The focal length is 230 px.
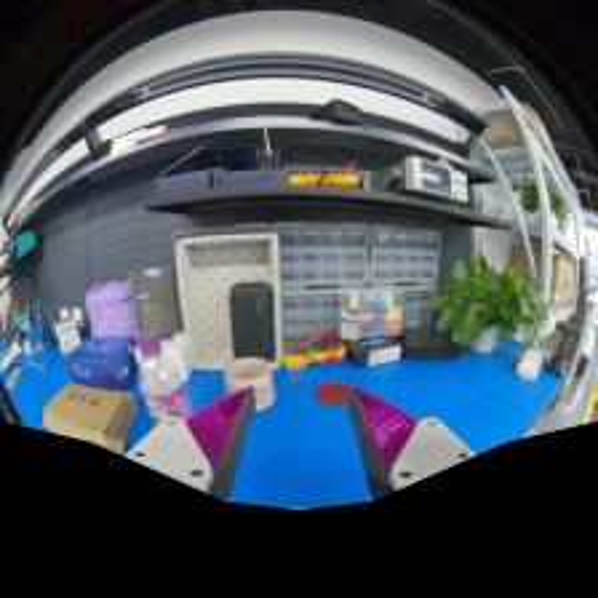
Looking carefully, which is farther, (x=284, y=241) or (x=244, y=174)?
(x=284, y=241)

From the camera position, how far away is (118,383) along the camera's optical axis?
0.398m

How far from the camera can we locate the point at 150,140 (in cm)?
45.9

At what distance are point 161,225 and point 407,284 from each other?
0.877 m

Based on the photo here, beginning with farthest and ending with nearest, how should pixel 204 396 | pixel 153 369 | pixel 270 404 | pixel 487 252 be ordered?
pixel 487 252 > pixel 204 396 > pixel 270 404 > pixel 153 369

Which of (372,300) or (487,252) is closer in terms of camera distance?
(372,300)

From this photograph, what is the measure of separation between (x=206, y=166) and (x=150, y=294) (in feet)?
1.359

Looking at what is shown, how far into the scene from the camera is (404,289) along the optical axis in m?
0.704

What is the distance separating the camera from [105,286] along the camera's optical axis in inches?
20.71

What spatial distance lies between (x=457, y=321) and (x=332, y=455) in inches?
19.26

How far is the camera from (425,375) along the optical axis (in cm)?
52.8

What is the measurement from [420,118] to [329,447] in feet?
3.737

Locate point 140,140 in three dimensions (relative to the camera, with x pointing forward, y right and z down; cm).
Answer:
(43.9, -48.0, -47.5)

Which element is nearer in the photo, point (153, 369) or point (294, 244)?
point (153, 369)

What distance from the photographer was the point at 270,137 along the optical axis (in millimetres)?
576

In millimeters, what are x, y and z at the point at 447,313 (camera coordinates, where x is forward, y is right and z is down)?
(568, 419, 44)

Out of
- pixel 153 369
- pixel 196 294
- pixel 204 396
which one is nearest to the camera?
pixel 153 369

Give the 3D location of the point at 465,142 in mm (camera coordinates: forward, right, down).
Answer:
(629, 731, -683)

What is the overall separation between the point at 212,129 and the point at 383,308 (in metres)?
0.715

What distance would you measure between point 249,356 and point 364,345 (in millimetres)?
312

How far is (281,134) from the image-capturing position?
21.94 inches

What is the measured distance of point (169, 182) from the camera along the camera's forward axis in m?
0.465

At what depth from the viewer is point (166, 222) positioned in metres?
0.710
